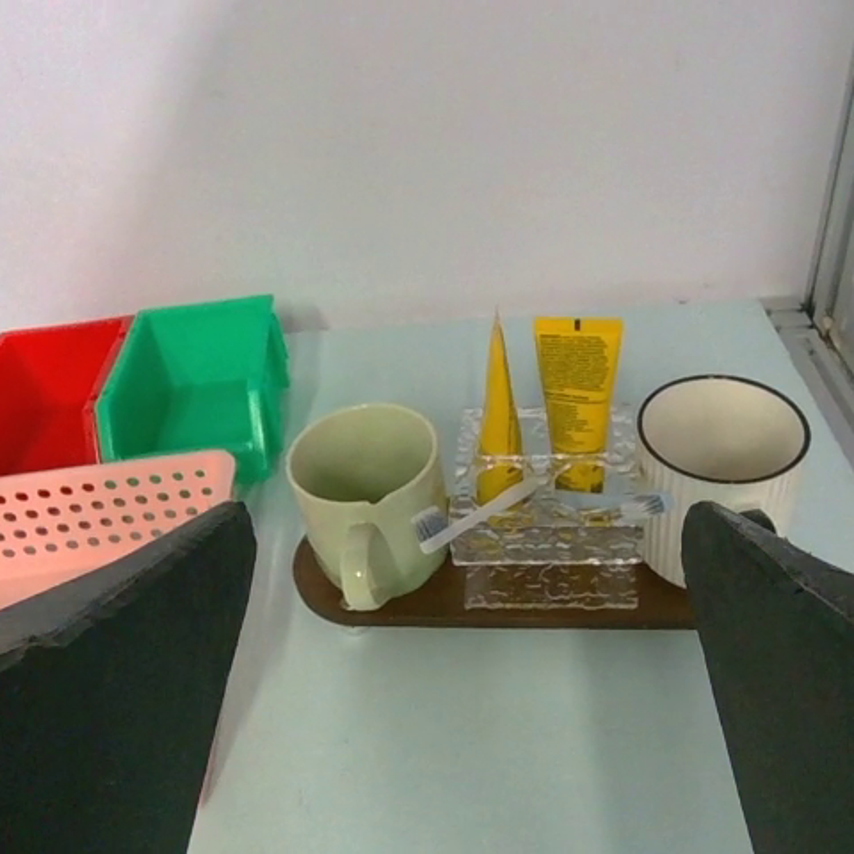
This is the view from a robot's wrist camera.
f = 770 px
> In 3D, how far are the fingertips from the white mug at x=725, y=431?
~0.332m
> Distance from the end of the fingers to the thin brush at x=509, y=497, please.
~0.259m
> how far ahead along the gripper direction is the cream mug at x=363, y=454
~0.208m
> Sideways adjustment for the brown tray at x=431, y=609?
0.021m left
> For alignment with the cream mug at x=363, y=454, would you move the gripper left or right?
left
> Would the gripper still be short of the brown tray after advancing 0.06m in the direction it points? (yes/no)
yes
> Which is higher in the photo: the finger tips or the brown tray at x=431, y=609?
the finger tips
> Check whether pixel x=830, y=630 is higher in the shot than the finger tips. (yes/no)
no
